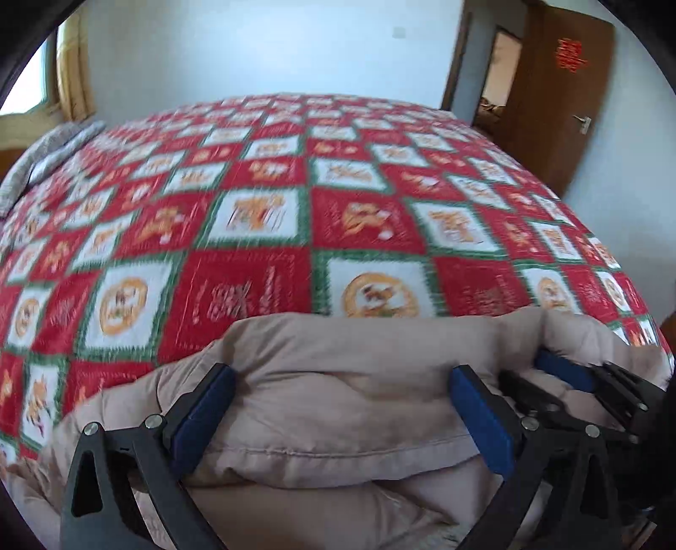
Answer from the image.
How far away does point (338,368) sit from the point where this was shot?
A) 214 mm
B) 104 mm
B)

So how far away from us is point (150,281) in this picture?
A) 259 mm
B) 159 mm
B)

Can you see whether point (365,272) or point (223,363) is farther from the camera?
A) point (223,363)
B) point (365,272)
B)

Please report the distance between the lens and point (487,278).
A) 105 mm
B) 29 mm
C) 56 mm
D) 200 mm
D)

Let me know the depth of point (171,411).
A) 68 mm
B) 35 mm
A)

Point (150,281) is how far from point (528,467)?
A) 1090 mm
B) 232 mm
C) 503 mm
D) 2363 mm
B)

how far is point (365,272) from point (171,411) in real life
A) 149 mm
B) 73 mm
A)

